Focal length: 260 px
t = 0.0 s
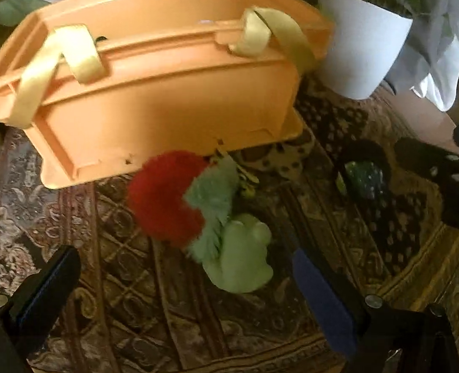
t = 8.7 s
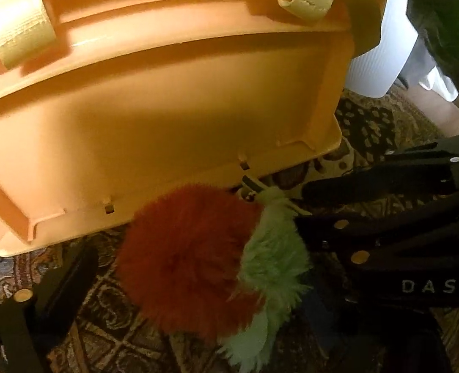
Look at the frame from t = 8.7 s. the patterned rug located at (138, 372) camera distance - 10.6 centimeters
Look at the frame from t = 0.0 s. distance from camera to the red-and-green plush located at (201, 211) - 16.7 centimeters
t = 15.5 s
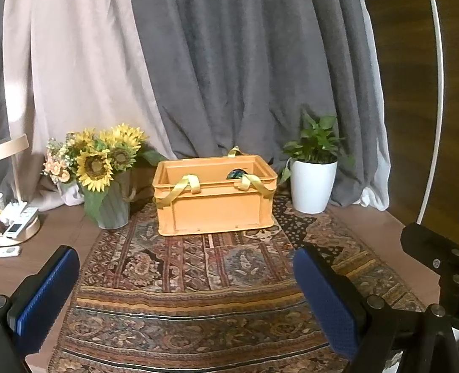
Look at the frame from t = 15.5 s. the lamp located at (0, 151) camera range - 45.3 centimeters
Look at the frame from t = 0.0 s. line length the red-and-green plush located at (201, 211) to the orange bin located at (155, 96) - 9.9 centimeters
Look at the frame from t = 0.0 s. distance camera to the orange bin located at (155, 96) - 19.2 centimeters
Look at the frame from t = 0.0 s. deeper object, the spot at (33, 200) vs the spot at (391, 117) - the spot at (391, 117)
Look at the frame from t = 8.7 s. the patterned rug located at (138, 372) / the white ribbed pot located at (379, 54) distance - 35.3 centimeters
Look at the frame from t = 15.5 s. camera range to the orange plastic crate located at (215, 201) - 60.9 centimeters
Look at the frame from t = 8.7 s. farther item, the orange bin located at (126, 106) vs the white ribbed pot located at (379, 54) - the white ribbed pot
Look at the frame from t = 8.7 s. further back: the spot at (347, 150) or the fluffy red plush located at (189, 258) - the spot at (347, 150)
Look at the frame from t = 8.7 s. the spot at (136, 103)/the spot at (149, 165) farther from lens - the spot at (149, 165)
